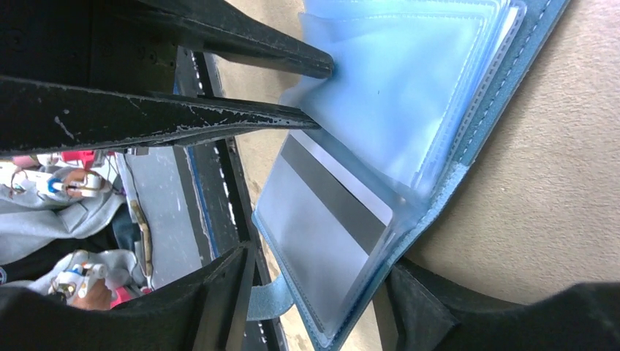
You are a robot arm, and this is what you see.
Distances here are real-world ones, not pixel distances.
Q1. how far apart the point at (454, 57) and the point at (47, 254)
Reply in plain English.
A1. ~126.3 cm

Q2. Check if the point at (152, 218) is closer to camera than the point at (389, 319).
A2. Nope.

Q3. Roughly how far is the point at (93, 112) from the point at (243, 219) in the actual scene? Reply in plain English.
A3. My estimate is 18.7 cm.

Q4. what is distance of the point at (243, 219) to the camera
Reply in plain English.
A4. The camera is 27.3 cm from the point at (243, 219).

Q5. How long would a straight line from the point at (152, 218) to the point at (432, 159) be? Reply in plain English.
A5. That's roughly 54.4 cm.

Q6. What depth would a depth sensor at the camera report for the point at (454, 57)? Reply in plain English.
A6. Its depth is about 9.5 cm.

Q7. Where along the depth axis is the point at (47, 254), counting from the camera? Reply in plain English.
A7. Estimated at 96.9 cm.

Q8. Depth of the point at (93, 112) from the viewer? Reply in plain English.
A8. It's 9.5 cm away.

